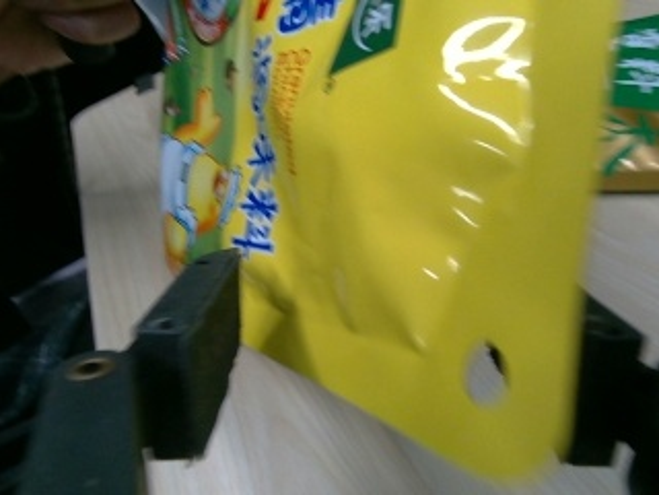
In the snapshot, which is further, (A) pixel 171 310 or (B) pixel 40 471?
(A) pixel 171 310

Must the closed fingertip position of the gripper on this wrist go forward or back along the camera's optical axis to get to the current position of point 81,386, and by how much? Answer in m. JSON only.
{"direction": "back", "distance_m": 0.053}

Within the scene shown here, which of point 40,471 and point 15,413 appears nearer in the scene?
point 40,471

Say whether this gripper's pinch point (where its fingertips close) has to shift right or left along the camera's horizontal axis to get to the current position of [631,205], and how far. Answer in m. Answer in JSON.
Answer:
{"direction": "right", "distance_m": 0.127}

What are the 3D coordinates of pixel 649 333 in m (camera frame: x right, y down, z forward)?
(0.114, 0.030, 0.160)

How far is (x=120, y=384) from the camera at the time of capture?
0.059 m

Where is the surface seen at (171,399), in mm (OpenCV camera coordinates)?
(-23, 22, 65)

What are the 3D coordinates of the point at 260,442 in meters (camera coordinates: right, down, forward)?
(-0.027, 0.075, 0.172)

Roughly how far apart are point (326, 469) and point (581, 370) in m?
0.114

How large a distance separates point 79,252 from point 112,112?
2.418 ft

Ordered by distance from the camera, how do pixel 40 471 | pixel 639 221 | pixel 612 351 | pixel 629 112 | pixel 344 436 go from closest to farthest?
pixel 40 471 → pixel 612 351 → pixel 344 436 → pixel 639 221 → pixel 629 112

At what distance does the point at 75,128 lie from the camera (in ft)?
1.508

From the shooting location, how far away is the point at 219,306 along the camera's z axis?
77 millimetres

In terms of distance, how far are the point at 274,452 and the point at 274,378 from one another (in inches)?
1.22

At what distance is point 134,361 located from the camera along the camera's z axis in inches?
2.53

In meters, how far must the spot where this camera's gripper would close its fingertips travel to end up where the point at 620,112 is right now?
0.200

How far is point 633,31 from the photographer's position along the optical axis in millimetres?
272

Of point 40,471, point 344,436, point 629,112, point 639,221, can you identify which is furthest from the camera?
point 629,112

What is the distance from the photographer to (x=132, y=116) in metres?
0.437

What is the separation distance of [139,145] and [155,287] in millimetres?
190

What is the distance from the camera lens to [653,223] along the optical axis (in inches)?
7.50

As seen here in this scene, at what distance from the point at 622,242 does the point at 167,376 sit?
193mm

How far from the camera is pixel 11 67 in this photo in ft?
0.720

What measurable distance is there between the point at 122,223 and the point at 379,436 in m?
0.235

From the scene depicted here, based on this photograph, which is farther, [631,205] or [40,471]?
[631,205]

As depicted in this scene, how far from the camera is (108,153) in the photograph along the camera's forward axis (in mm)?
394

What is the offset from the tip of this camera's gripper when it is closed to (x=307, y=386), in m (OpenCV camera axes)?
(-0.015, 0.050, 0.071)
